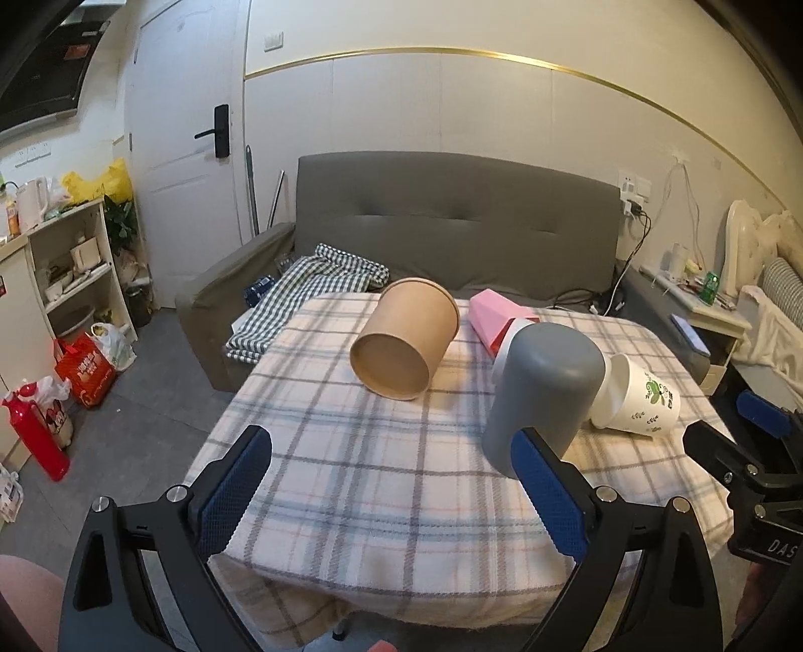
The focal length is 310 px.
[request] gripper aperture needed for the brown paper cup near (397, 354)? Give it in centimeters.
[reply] 7.0 centimeters
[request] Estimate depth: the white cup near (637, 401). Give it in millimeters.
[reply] 193 millimeters
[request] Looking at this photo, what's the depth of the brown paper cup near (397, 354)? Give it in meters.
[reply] 0.251 meters
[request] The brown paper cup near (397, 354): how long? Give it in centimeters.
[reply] 11.7 centimeters
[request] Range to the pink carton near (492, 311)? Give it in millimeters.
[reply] 315 millimeters
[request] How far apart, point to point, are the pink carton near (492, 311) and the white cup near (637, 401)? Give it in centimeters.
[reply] 17.7 centimeters
